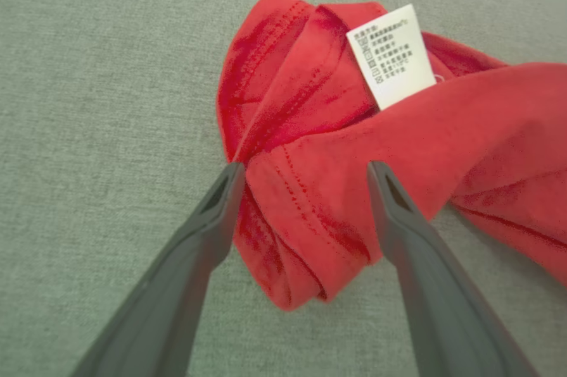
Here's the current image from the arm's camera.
1. Can you estimate how wide the white care label actually is, in mm? Number only.
26
